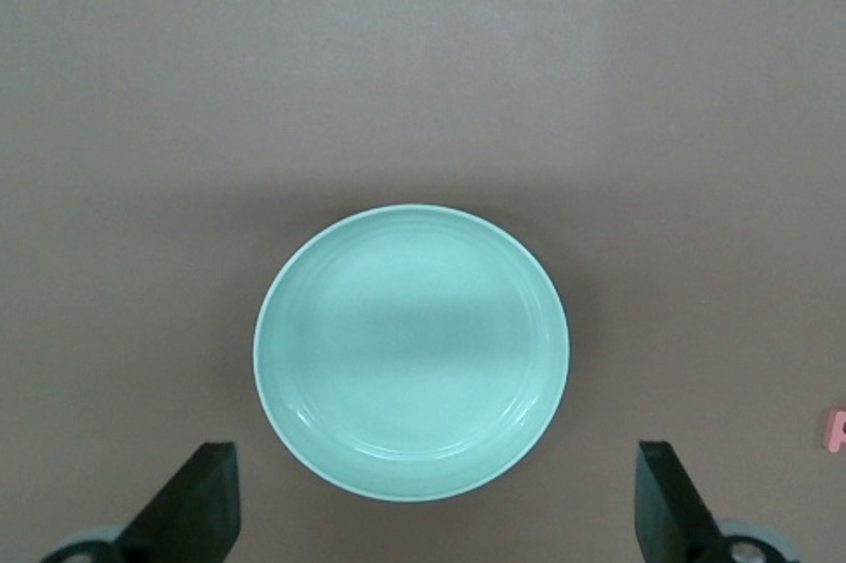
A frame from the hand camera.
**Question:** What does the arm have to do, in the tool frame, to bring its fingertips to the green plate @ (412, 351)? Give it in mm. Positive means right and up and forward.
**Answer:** -36, -61, 276

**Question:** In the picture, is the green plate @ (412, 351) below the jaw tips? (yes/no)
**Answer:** No

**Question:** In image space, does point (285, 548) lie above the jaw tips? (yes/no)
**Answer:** No

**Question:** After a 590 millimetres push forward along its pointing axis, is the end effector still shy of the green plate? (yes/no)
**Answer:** No

